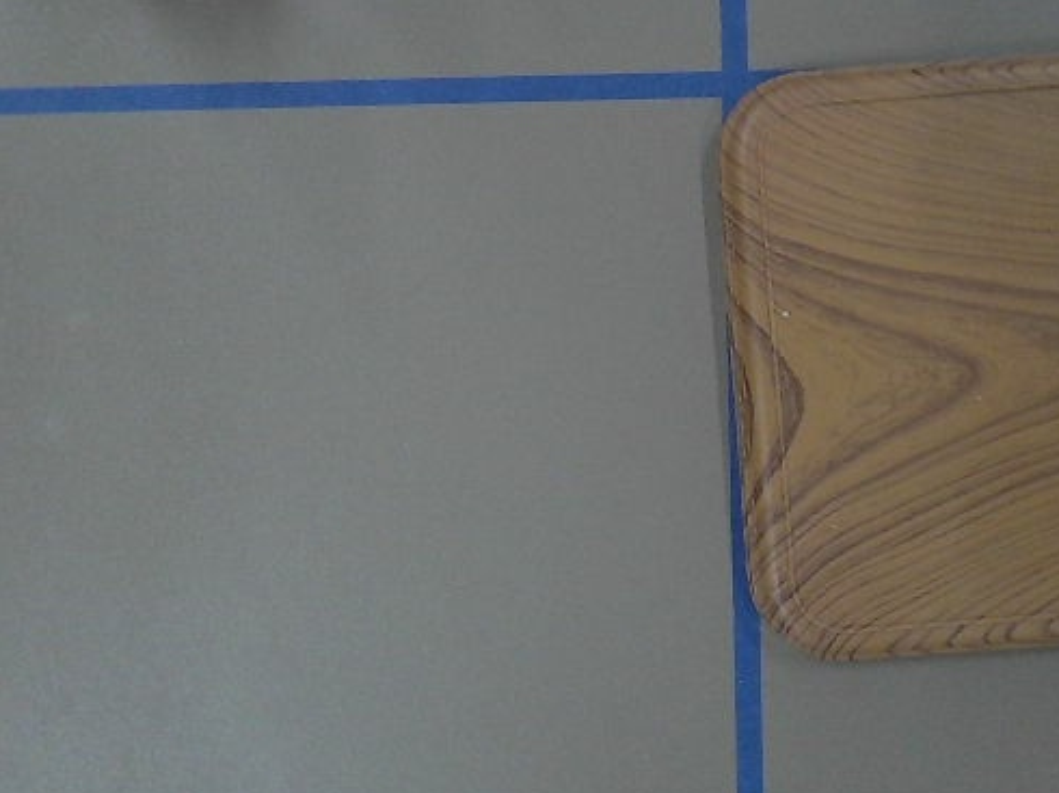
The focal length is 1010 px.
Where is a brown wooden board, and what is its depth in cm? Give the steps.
Pixel: (1003, 266)
Endpoints: (994, 62), (1035, 644)
Apparent size = √((1035 − 994)² + (644 − 62)²) = 583 px
True size ≈ 21.2 cm
Distance from the camera = focal length × true size ÷ apparent size = 1010 × 21.2 ÷ 583 = 36.7 cm
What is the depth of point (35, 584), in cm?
38.4
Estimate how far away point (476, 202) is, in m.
0.381
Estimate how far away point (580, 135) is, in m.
0.381
